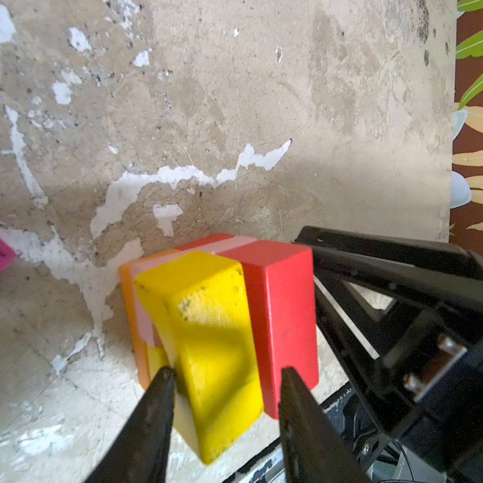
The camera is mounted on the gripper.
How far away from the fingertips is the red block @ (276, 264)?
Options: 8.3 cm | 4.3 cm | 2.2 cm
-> 4.3 cm
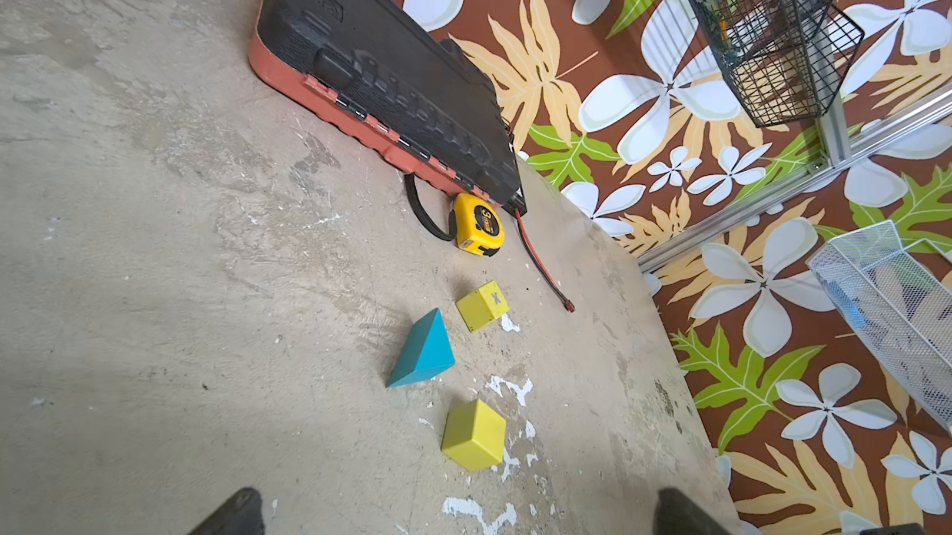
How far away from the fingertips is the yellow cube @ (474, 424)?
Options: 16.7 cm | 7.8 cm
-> 16.7 cm
